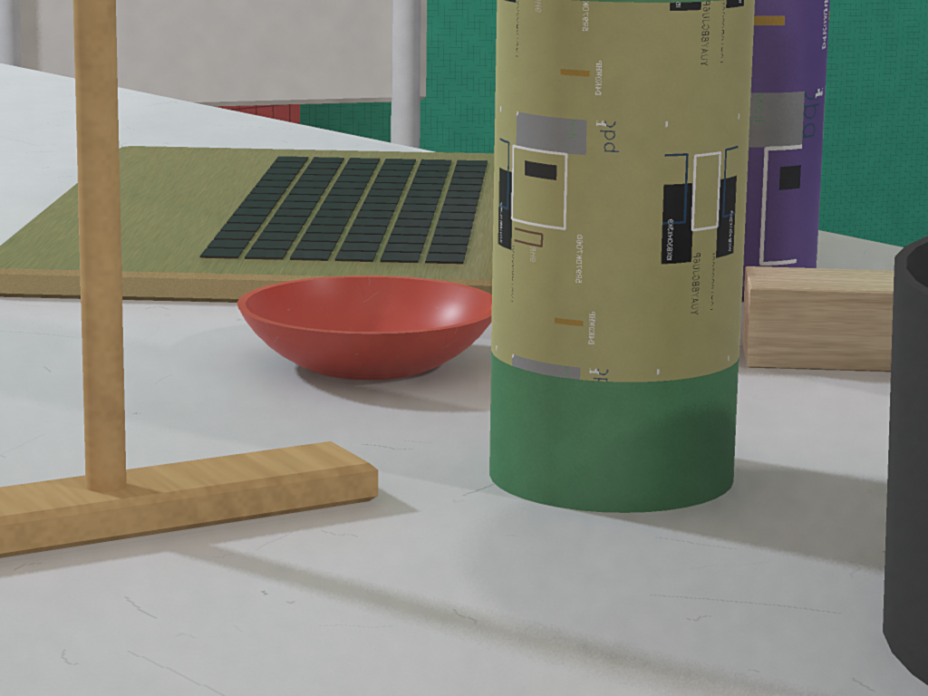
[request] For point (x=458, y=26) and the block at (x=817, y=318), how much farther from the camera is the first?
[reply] 3231 millimeters
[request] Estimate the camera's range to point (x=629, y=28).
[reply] 656 millimeters
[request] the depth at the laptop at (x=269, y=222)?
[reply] 1056 millimeters
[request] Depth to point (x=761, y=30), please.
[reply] 936 millimeters
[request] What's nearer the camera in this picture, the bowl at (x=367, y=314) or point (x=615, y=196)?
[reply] Point (x=615, y=196)
